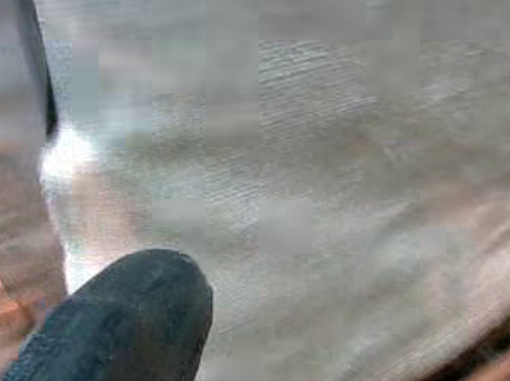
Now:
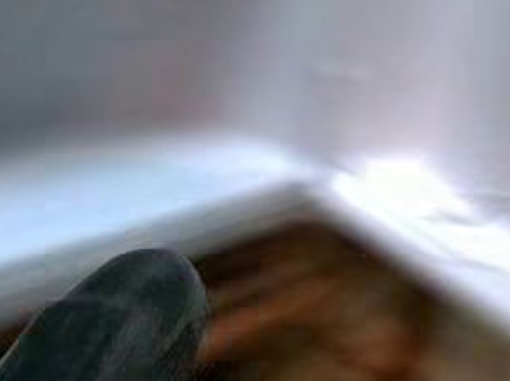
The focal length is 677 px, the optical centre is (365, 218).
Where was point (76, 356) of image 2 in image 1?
on the gripper
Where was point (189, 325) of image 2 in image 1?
on the gripper
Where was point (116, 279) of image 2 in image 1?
on the gripper
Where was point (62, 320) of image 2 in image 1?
on the gripper
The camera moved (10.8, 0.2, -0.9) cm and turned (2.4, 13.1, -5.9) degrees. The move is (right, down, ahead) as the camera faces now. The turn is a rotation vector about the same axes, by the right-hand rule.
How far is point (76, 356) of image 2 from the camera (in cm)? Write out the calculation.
Same point in image 1: it moves with the camera, so can't triangulate
Depth ≈ 6.6 cm
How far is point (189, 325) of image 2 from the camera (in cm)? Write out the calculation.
Same point in image 1: it moves with the camera, so can't triangulate
Depth ≈ 9.4 cm
